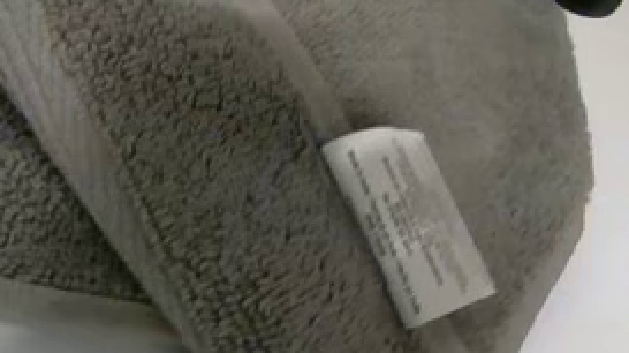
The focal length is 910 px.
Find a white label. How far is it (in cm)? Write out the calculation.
Position in the image: (383, 167)
Opposite edges: (366, 130), (451, 310)
Apparent size = √((451 - 366)² + (310 - 130)²) = 199 px
True size ≈ 4.7 cm
Distance from the camera = focal length × true size / apparent size = 910 × 4.7 / 199 = 21.5 cm
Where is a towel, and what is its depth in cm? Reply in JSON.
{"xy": [169, 28], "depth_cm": 20.0}
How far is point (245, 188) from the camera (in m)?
0.199
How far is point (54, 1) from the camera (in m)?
0.189
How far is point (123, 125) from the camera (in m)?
0.190
